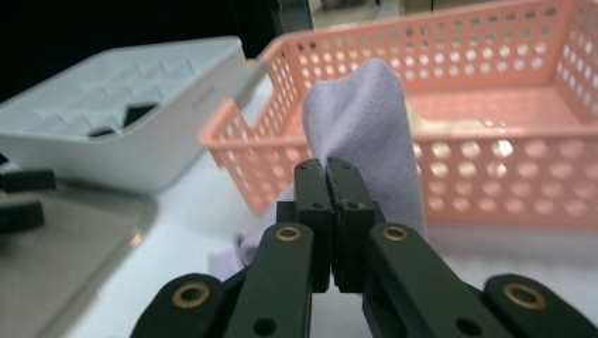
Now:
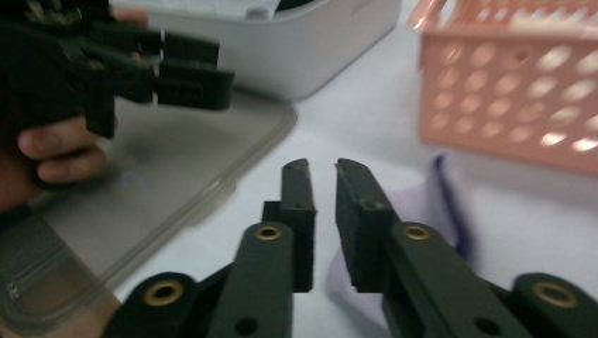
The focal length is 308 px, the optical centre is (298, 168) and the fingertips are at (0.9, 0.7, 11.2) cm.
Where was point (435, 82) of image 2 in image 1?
[236, 175]
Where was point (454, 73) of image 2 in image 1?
[242, 169]
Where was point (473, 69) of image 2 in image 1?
[252, 165]
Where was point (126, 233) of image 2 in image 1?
out of view
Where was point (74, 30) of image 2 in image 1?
out of view
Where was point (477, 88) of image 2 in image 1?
[263, 175]
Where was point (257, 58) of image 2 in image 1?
[109, 166]
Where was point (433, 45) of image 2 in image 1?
[220, 153]
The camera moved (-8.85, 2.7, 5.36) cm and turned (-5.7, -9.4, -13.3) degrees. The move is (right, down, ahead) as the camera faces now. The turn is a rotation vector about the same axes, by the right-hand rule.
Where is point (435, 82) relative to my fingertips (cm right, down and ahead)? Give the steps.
Same point in image 1: (236, 175)
Lens distortion: small
Without the rotation = (236, 175) rotated by (5.7, 9.4, 13.3) degrees = (290, 136)
Shift in x = 290 - 435 = -145 px
Pixels from centre = 290 - 298 = -8 px
Depth = (focal length × move right - pixels from centre × move ahead) / shift = (308 × (-8.85) - (-8) × 5.36) / (-145) = (-2725.8 - (-42.88)) / (-145) = -2682.92 / (-145) = 18.5 cm
Right of the camera = (x - centre x) × depth / focal length = (435 - 298) × 18.5 / 308 = 8.2 cm
Down from the camera = (y - centre y) × depth / focal length = (82 - 168) × 18.5 / 308 = -5.2 cm
From the fingertips = (right, down, depth) - fingertips = (8.2, -5.2, 18.5) - (0.9, 0.7, 11.2) = (7.3, -5.9, 7.3) cm
If I closed now, would that point be between the fingertips? no
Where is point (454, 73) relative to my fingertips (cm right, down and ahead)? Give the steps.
Same point in image 1: (242, 169)
Lens distortion: small
Without the rotation = (242, 169) rotated by (5.7, 9.4, 13.3) degrees = (297, 132)
Shift in x = 297 - 454 = -157 px
Pixels from centre = 297 - 298 = -1 px
Depth = (focal length × move right - pixels from centre × move ahead) / shift = (308 × (-8.85) - (-1) × 5.36) / (-157) = (-2725.8 - (-5.36)) / (-157) = -2720.44 / (-157) = 17.3 cm
Right of the camera ≈ 8.9 cm
Down from the camera ≈ -5.4 cm
From the fingertips = (right, down, depth) - fingertips = (8.9, -5.4, 17.3) - (0.9, 0.7, 11.2) = (8.0, -6.1, 6.1) cm
If I closed now, would that point be between the fingertips? no
